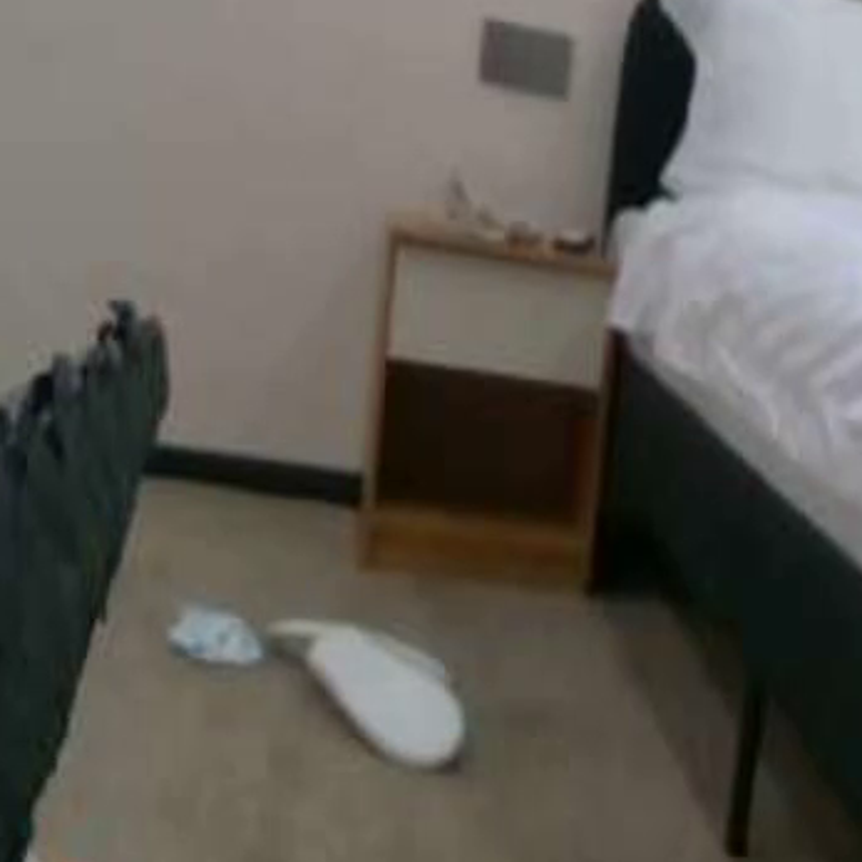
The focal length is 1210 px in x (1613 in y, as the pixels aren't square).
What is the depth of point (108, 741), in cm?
137.6
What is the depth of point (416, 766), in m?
1.459
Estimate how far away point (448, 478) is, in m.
2.095
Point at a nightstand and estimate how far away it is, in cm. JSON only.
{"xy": [493, 356], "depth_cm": 201.1}
